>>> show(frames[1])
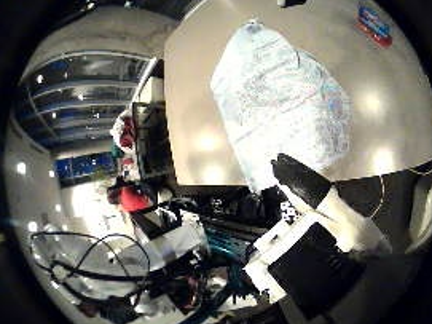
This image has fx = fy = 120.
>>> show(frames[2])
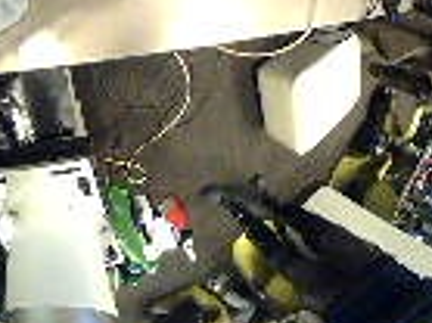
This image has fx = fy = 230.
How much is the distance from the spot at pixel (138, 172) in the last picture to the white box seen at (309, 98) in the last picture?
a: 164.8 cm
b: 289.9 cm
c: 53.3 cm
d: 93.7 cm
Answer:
d
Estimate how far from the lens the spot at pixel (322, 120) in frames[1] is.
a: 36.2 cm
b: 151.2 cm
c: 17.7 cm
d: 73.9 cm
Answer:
c
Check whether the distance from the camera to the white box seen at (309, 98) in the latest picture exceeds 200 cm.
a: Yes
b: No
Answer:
b
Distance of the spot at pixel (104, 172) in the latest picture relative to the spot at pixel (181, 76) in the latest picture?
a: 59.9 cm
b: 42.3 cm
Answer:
a
